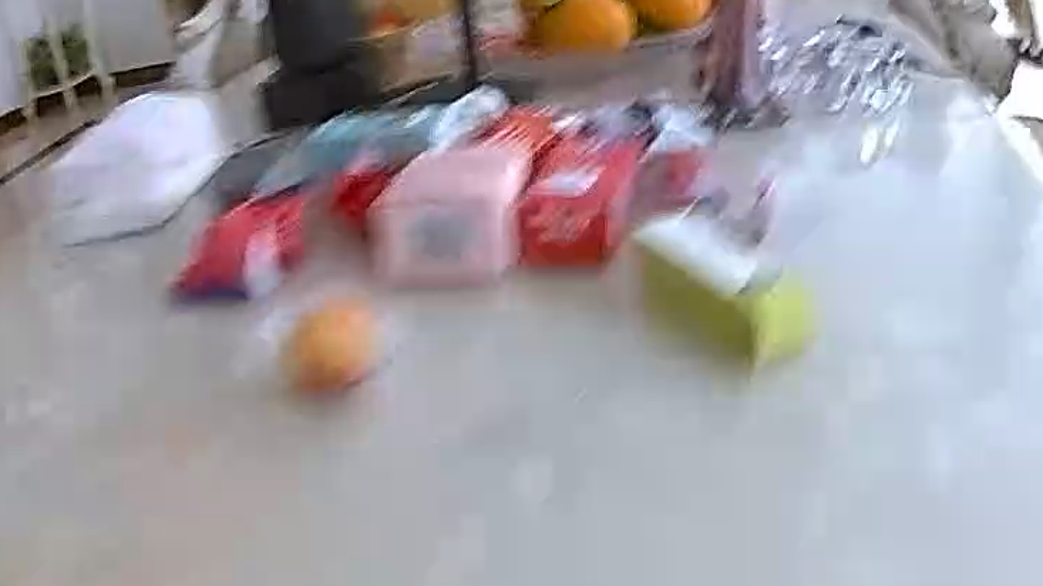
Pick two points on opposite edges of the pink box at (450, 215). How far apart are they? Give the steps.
Actual size ~ 6.9 cm
Opposite edges: (373, 215), (514, 215)
Apparent size = 514 - 373 = 141 px
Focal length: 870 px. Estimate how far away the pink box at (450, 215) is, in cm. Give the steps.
Depth = focal length * actual size / apparent size = 870 * 6.9 / 141 = 42.6 cm
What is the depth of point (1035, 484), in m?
0.276
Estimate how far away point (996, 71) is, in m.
1.254
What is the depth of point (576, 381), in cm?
35.5
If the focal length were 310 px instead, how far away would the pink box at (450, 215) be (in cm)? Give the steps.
Depth = focal length * actual size / apparent size = 310 * 6.9 / 141 = 15.2 cm
